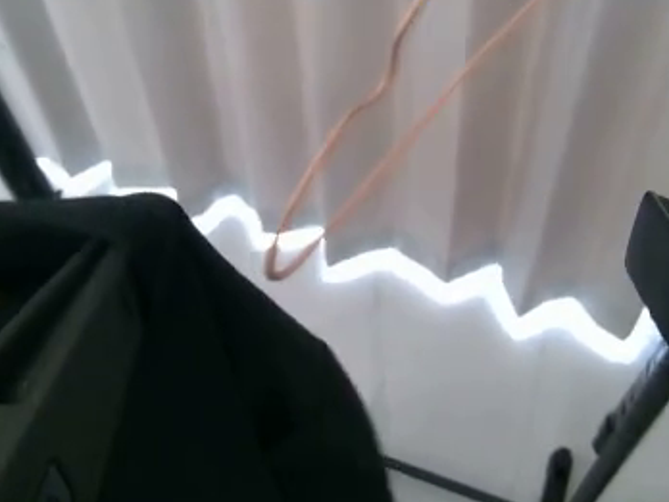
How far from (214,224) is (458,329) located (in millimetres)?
601

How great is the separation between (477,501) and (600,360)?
0.352m

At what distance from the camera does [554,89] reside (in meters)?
0.845

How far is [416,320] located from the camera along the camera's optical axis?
1242 mm

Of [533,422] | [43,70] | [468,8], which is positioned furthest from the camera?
[43,70]

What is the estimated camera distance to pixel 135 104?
128.5cm

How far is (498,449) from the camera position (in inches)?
42.29

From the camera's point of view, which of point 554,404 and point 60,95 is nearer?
point 554,404

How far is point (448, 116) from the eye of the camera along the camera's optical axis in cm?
95.9

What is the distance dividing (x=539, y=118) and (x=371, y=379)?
568 mm

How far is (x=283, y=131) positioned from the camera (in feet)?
3.807

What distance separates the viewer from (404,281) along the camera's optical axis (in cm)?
129.1

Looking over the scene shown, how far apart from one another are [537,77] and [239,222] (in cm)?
77.0

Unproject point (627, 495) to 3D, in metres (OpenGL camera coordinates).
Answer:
(0.482, -0.402, -1.012)

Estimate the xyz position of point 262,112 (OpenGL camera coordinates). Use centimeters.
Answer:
(-13.4, 25.6, -113.9)

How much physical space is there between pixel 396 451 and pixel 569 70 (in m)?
0.689

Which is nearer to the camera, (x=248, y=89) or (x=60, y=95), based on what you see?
(x=248, y=89)

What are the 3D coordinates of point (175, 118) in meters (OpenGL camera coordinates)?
(-0.322, 0.269, -1.254)

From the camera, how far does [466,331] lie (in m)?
1.213

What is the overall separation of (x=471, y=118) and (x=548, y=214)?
0.647ft

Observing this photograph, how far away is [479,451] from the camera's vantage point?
1.075 metres

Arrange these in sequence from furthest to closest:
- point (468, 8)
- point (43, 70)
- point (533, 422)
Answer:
point (43, 70) → point (533, 422) → point (468, 8)

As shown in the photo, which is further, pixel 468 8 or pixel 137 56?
pixel 137 56
